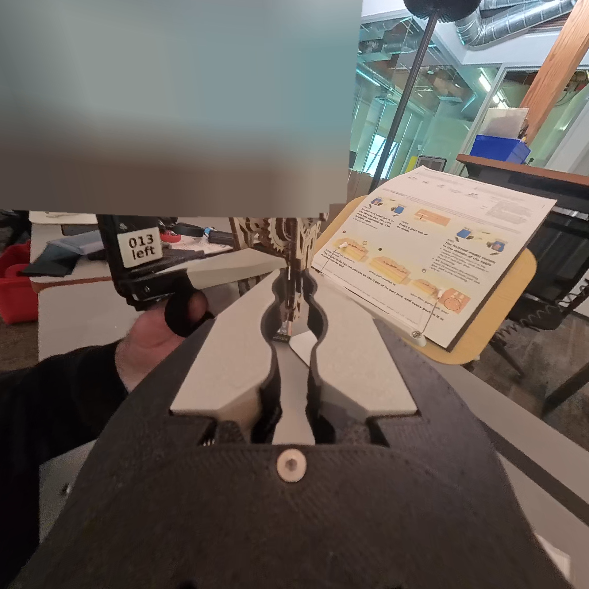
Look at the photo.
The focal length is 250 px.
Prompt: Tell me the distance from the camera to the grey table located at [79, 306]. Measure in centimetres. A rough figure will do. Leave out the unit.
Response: 51

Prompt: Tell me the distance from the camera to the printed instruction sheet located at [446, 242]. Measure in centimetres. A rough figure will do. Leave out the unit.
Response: 43

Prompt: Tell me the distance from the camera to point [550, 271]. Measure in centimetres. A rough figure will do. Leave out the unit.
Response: 167

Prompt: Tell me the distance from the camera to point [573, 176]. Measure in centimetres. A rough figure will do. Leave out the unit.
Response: 110

